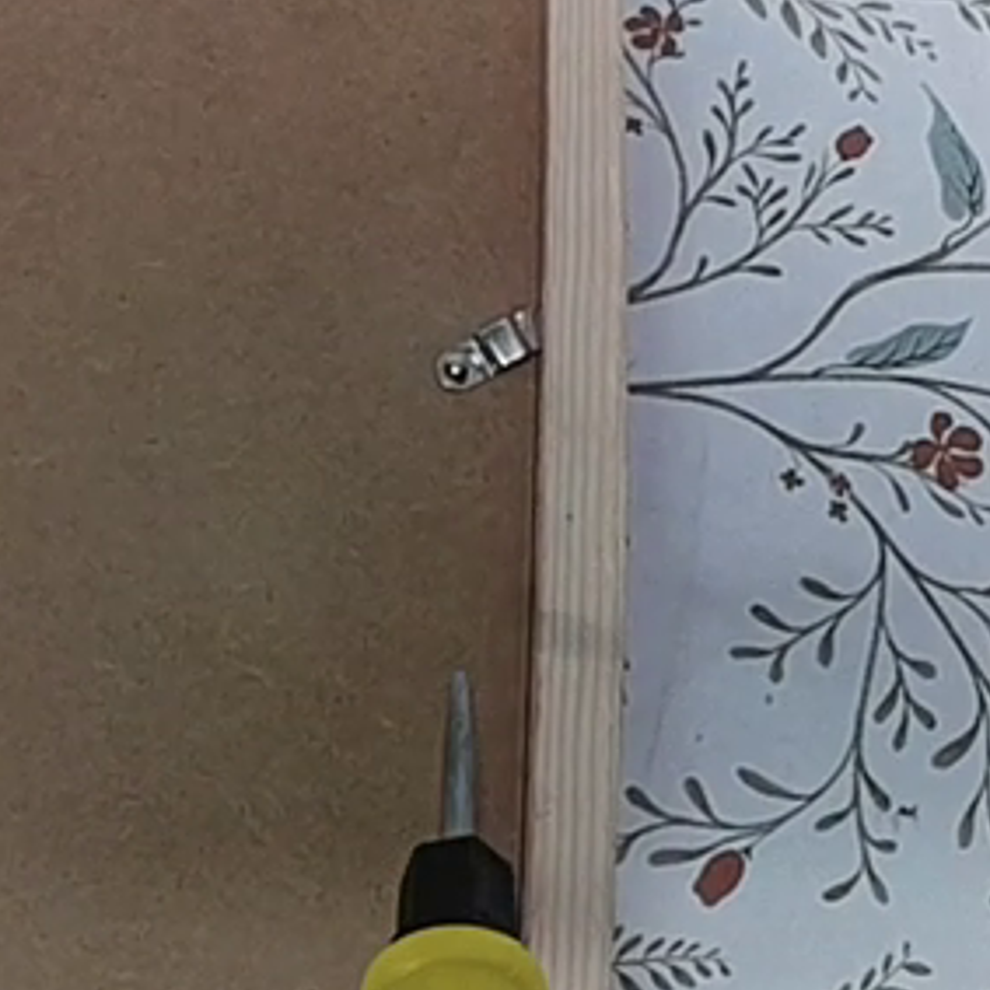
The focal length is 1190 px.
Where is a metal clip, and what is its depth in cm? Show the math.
Location: (495, 348)
Endpoints: (439, 376), (533, 329)
Apparent size = sqrt((533 - 439)^2 + (376 - 329)^2) = 105 px
Physical size: about 1.9 cm
Depth = focal length * physical size / apparent size = 1190 * 1.9 / 105 = 21.5 cm
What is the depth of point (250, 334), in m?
0.200
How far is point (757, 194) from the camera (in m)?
0.221
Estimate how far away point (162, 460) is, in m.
0.197
